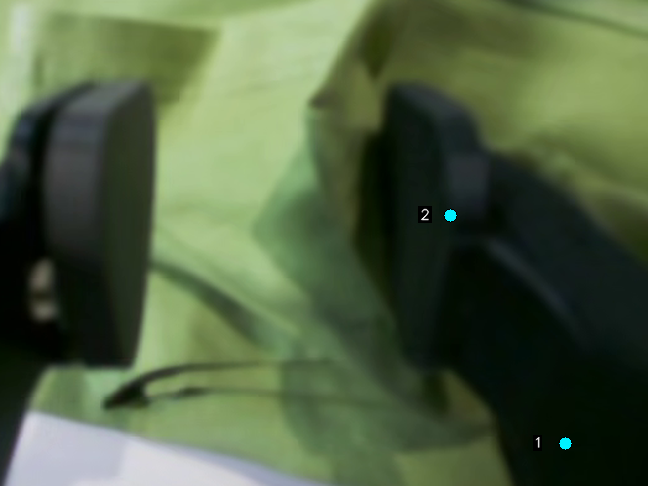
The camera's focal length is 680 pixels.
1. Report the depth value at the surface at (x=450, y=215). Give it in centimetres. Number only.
8.4
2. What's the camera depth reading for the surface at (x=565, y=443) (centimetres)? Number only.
7.4
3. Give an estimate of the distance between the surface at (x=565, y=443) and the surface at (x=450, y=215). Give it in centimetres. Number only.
2.7
